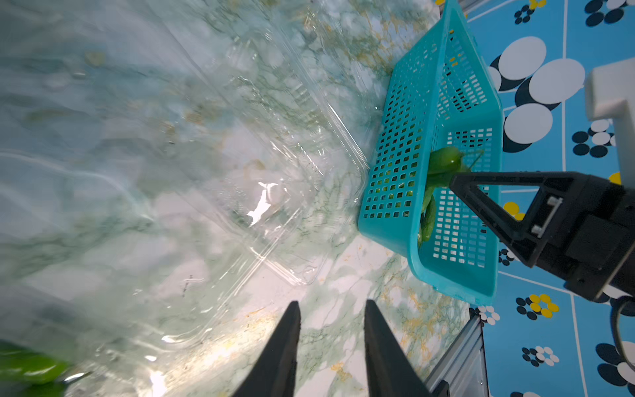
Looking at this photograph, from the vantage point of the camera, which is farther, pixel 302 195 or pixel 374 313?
pixel 302 195

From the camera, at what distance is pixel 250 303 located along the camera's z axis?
7.99 inches

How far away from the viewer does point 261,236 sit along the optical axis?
0.698ft

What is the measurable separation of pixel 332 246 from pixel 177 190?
0.556ft

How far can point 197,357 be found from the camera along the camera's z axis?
0.175 metres

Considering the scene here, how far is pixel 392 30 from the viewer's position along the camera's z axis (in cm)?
38.0

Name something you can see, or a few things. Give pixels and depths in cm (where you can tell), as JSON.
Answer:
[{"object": "aluminium rail", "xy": [456, 361], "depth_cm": 45.7}, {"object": "empty clear container", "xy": [274, 155]}]

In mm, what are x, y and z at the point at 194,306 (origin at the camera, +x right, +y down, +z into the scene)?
(-105, 88, 175)

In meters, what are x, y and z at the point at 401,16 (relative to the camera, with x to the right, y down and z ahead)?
(0.132, -0.288, 0.401)

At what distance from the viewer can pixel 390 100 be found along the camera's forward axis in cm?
33.6

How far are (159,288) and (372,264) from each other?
0.243 meters

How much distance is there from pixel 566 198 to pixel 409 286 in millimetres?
272

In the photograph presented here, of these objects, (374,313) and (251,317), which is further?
(251,317)

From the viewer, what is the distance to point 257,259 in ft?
0.688

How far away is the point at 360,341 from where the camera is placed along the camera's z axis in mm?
290

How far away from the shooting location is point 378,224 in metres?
0.249

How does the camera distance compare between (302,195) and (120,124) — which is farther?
(302,195)

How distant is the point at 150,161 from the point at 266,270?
12.8 cm
